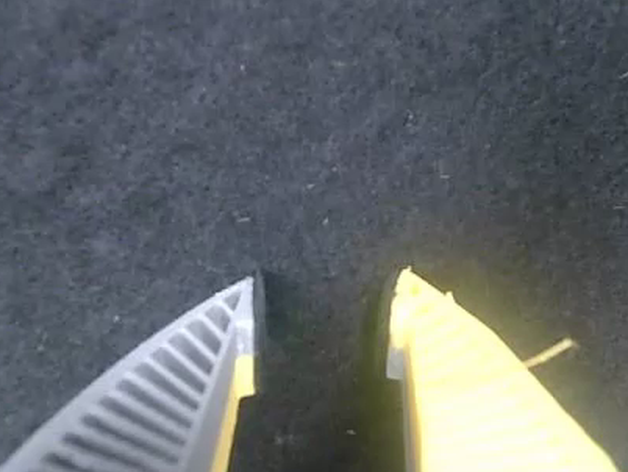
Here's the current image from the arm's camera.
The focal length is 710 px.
**The black cloth at <324, 22> — depth? No need to be exact. Tell me briefly.**
The depth of the black cloth at <324, 22> is 13 cm.

**Does the point at <130, 277> sit beyond the 30 cm mark from the camera?**
no

**Measure the straight-line distance from the point at <42, 49> to the black cloth at <324, 22>. No need to be exact. Tell me briefly.**
As the crow flies, the point at <42, 49> to the black cloth at <324, 22> is 5 cm.

